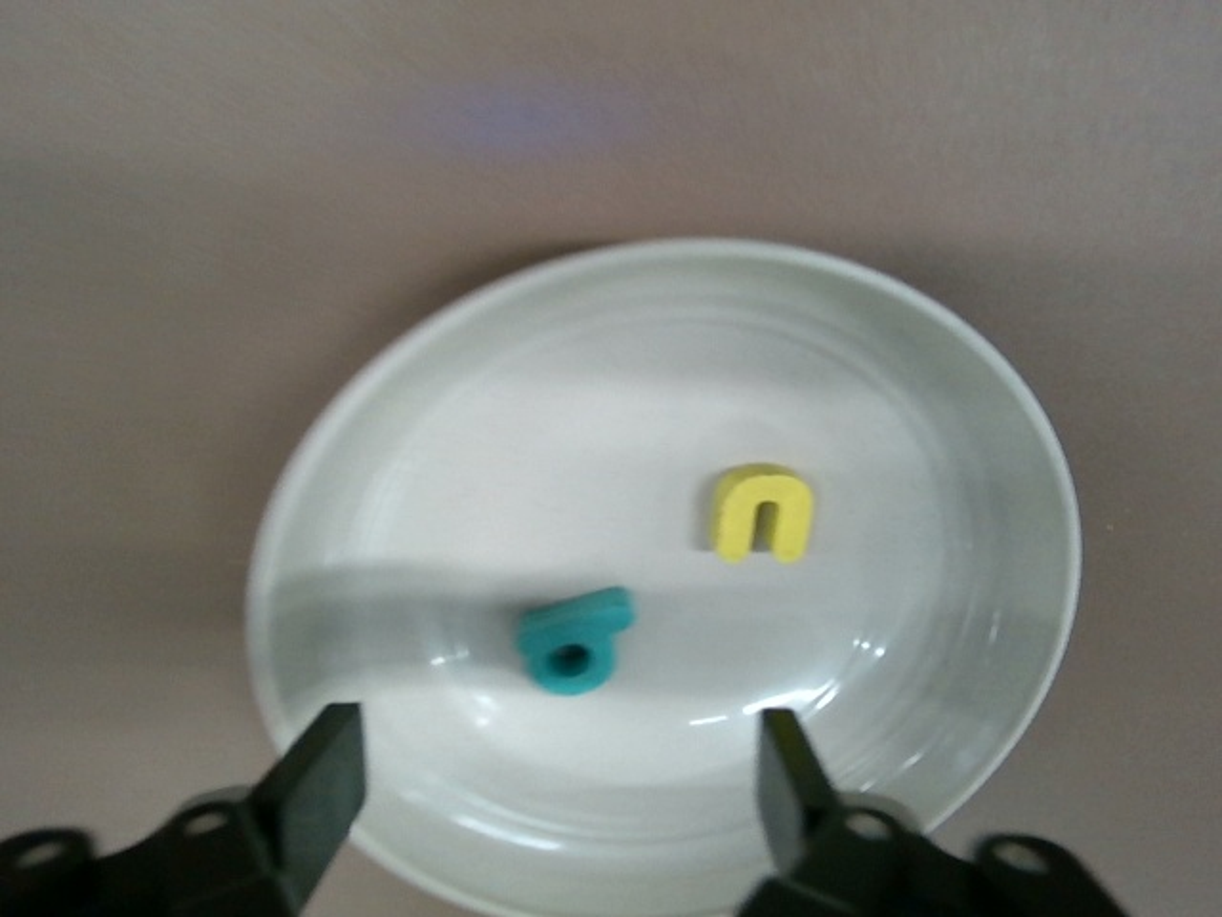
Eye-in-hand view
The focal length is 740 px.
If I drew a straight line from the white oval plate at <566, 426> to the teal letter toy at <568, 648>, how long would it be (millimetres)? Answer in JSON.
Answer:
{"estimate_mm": 63}
